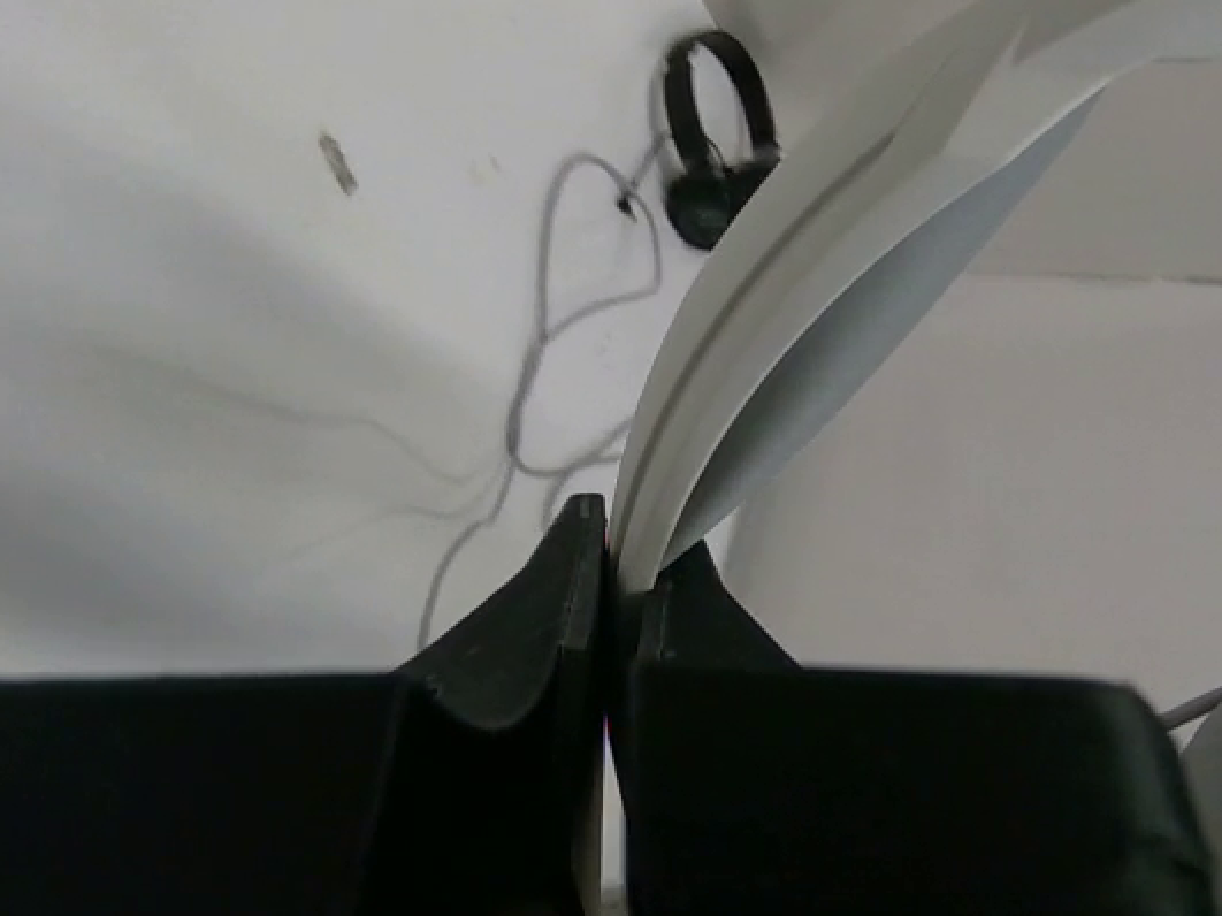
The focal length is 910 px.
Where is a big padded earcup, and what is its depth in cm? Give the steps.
Position in the image: (700, 201)
Edges: (671, 218), (733, 202)
Size in pixels = √((733 − 671)² + (218 − 202)²) = 64 px
Actual size ≈ 5.1 cm
Depth = focal length × actual size ÷ size in pixels = 910 × 5.1 ÷ 64 = 72.5 cm
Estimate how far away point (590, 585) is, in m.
0.105
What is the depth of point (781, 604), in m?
0.943
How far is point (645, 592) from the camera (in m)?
0.105
